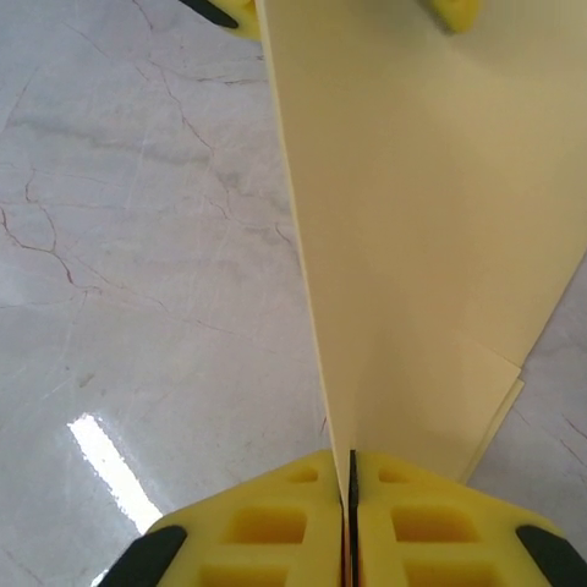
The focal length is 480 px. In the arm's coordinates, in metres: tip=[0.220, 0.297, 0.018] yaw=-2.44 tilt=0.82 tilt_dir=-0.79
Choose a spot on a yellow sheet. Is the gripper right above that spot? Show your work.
Yellow sheet: pixel (459, 164)
Going straight down, the gripper lands at: (353, 476)
Gap right in the picture ≈ 0.028 m
Gap up in the picture ≈ 0.072 m
Picture right, in the arm's axes = (cos(yaw), sin(yaw)) = (cos(-2.44), sin(-2.44)) = (-0.764, -0.645)
Picture up, in the arm's axes = (-sin(yaw), cos(yaw)) = (0.645, -0.764)
Move = gap right × picture right + gap up × picture up = 0.028 × (-0.764, -0.645) + 0.072 × (0.645, -0.764) = (0.025, -0.073) m
New position = tip + move = (0.220, 0.297) + (0.025, -0.073) = (0.245, 0.224) m
Distance to move = √(0.025² + (-0.073)²) = 0.077 m
Lined up (within 0.02 m)? 0.077 ≥ 0.02, so no
